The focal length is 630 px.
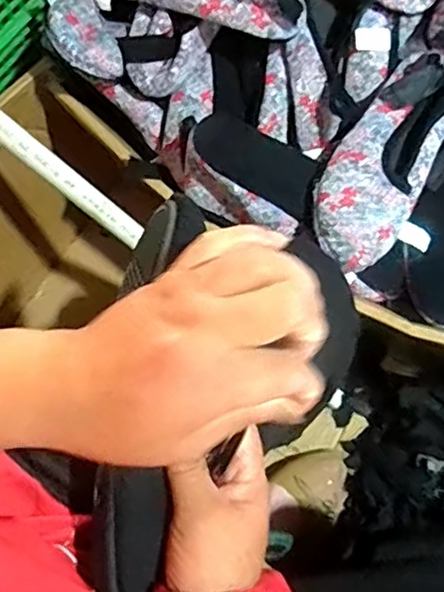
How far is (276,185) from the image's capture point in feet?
1.92

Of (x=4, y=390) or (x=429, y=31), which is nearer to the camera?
(x=4, y=390)

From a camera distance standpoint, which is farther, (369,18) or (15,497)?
(369,18)

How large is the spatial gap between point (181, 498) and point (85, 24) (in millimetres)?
462

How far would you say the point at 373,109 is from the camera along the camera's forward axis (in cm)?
60.0

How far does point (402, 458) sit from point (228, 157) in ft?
1.38

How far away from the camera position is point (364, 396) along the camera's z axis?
0.83 m

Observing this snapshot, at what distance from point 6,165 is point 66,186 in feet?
0.53

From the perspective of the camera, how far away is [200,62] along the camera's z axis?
645 millimetres

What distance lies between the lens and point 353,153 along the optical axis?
1.892 feet

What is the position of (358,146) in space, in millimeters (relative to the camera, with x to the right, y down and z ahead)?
(128, -140, 579)

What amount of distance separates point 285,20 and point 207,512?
1.483 ft

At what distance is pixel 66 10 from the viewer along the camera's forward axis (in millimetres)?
590

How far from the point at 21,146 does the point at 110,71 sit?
0.12 metres

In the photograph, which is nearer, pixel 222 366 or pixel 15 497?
pixel 222 366

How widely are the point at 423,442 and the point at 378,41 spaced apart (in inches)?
17.78

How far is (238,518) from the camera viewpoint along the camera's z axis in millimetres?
356

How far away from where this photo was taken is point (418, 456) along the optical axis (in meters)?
0.74

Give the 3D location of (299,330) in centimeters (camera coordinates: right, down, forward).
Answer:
(3.5, 1.5, 28.8)

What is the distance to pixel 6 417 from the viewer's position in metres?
0.29

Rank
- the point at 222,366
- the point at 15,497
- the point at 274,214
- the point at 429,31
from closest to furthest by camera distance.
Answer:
the point at 222,366 < the point at 15,497 < the point at 274,214 < the point at 429,31

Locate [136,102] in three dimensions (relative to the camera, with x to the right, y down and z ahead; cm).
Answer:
(-9.0, -20.2, 64.9)

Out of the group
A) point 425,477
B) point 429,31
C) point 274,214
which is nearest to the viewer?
point 274,214
